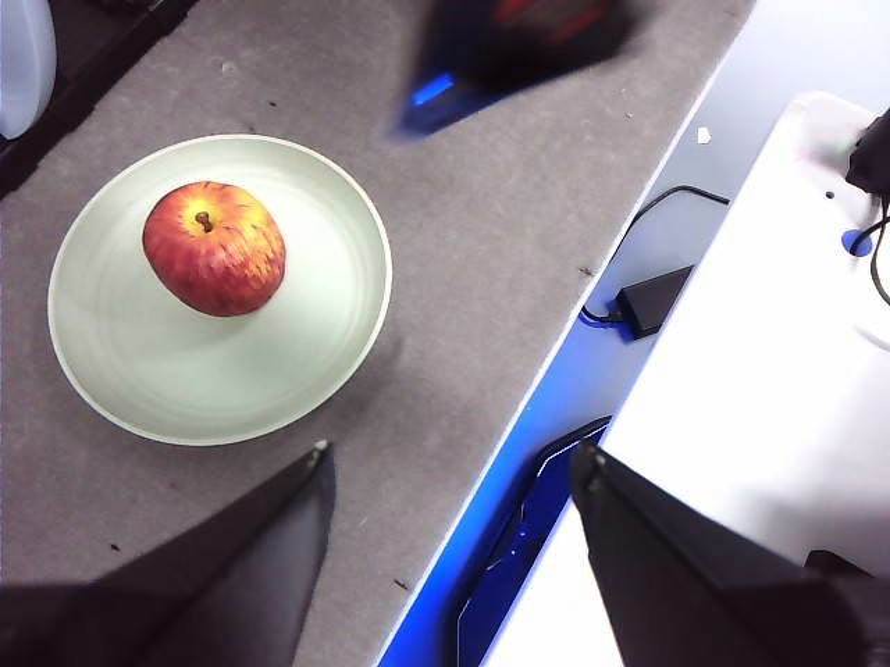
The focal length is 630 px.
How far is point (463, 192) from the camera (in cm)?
42.4
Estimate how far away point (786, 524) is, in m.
0.356
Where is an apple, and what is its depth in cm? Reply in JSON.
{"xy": [212, 242], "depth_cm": 33.3}
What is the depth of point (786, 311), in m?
0.392
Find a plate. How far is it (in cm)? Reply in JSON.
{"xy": [181, 375], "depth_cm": 37.7}
